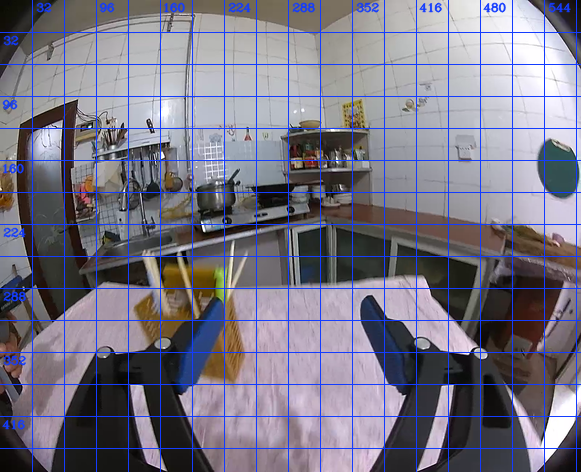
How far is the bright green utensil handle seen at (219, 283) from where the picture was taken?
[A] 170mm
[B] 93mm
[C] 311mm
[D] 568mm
C
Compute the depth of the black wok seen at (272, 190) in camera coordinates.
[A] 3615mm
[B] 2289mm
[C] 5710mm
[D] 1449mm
D
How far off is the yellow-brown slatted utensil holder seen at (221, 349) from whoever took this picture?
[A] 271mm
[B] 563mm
A
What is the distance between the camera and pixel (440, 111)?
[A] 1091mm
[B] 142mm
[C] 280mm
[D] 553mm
A
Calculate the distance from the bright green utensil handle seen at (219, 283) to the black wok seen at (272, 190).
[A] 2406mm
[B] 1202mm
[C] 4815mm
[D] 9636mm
B
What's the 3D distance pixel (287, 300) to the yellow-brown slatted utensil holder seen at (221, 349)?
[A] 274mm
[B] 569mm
A
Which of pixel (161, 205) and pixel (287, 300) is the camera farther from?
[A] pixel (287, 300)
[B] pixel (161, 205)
B
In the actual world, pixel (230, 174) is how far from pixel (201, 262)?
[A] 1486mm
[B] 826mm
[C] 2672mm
B
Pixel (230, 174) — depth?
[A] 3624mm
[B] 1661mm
B
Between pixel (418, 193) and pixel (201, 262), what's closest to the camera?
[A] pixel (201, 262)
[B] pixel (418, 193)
A
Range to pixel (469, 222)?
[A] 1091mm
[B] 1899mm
A
